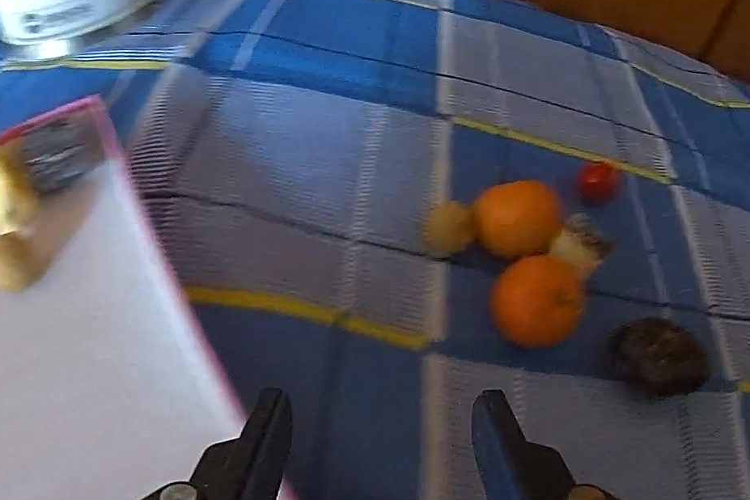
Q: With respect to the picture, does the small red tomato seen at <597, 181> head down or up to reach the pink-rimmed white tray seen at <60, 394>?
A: down
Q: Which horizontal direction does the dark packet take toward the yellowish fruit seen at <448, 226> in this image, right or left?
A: right
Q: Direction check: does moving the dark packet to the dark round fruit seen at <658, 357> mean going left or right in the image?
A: right
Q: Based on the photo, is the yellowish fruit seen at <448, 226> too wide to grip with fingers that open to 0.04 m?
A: No.
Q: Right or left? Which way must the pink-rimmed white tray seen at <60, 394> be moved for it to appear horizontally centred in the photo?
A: right
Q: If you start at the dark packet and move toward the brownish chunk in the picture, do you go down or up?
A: down
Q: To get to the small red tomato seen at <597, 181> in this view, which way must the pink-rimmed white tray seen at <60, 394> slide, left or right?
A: right
